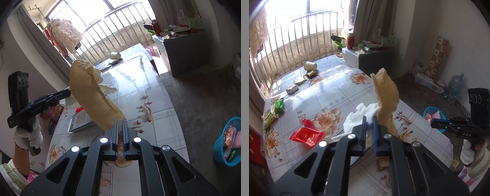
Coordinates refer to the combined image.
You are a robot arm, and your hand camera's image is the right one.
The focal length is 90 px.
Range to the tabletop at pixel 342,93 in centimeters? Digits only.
34.3
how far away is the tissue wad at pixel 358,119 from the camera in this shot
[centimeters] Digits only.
14.6
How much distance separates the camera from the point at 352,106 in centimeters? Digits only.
30.5
